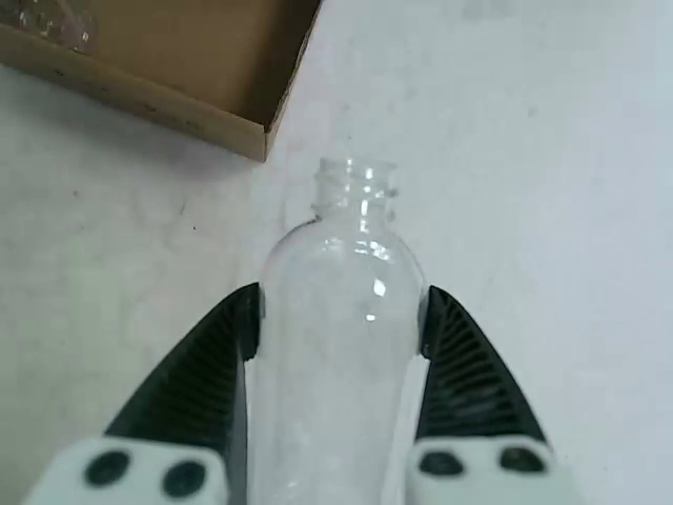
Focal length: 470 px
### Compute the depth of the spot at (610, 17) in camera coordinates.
32.7 cm

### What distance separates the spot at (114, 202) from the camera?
26.0 cm

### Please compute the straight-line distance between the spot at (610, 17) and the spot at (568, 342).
22.5 cm

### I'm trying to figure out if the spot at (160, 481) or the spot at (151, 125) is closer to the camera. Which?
The spot at (160, 481)

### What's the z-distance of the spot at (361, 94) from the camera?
29.0 cm

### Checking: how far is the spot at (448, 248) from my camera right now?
28.9 cm

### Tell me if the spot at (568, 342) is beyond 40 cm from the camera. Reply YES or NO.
NO

